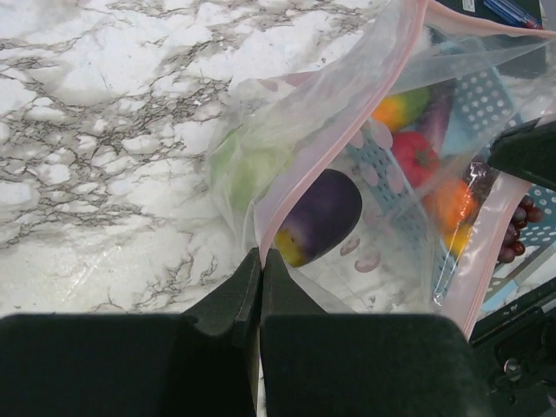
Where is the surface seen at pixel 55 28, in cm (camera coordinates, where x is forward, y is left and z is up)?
(38.0, 25.5, 20.8)

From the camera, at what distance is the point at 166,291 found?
14.74 inches

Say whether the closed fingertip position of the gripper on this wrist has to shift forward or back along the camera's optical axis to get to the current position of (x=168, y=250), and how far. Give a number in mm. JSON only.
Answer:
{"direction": "forward", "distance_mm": 232}

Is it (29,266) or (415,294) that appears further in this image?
(415,294)

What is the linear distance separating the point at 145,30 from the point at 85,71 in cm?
8.7

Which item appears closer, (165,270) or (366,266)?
(165,270)

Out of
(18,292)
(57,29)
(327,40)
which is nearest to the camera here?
(18,292)

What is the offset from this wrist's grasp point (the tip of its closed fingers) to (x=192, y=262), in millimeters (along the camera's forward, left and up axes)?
(237, 93, -38)

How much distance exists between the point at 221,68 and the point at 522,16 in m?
0.480

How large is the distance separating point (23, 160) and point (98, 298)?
0.543 feet

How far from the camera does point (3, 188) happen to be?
34.6 cm

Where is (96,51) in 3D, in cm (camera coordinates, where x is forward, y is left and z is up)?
(38.8, 21.2, 18.6)

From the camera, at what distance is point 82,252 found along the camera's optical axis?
35.7 centimetres

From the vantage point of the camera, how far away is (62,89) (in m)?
0.373

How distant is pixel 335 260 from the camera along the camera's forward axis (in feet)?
1.418

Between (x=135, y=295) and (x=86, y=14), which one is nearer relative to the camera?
(x=135, y=295)

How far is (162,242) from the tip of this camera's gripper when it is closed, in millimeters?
263

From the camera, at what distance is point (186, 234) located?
1.273 feet

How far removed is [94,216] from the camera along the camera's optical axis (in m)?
0.365

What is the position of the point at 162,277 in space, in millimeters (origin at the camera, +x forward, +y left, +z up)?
(375, 130, -72)

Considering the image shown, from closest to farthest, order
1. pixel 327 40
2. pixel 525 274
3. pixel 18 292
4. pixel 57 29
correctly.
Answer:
pixel 18 292
pixel 57 29
pixel 525 274
pixel 327 40

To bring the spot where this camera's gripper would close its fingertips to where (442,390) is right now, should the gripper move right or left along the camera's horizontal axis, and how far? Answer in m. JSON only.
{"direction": "right", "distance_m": 0.020}

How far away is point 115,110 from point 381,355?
0.426m

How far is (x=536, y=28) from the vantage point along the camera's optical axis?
20.74 inches

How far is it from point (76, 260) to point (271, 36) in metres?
0.362

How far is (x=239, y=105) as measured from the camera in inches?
16.69

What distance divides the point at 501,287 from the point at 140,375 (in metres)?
0.459
